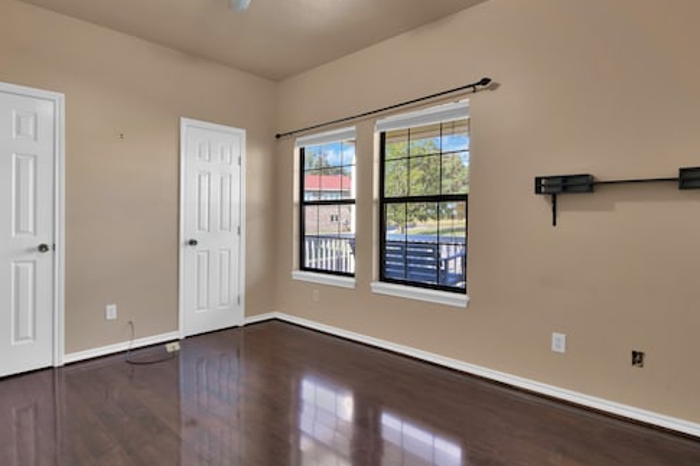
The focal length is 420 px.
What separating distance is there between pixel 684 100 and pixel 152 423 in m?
3.58

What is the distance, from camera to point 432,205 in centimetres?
371

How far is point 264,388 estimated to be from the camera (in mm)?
2923

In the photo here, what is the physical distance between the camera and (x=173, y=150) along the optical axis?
386 cm

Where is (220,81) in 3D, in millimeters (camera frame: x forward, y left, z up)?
(4227, 1375, 1594)

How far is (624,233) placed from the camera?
2.75m

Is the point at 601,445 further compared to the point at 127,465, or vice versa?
the point at 601,445

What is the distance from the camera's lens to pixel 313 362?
3475 mm

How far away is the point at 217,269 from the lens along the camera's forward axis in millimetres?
4265

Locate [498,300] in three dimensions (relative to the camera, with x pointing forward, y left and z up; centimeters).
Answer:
(324, -109, -50)

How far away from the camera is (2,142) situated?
111 inches

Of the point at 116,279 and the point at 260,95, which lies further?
the point at 260,95

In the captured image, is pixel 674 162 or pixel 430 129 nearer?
pixel 674 162

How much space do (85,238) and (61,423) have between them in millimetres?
1551

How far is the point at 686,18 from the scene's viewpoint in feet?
8.28

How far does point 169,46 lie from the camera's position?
12.4 feet

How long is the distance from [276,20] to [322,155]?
1.58 meters

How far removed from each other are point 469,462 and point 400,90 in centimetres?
288

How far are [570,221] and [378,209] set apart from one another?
1.62 m

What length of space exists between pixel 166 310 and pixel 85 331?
28.3 inches

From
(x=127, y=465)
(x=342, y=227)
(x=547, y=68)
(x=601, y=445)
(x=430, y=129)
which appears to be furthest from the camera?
(x=342, y=227)

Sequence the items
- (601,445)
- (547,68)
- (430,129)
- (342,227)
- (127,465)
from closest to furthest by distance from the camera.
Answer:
(127,465) < (601,445) < (547,68) < (430,129) < (342,227)

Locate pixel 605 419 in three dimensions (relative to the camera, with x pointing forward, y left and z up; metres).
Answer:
(2.73, -1.54, -1.14)
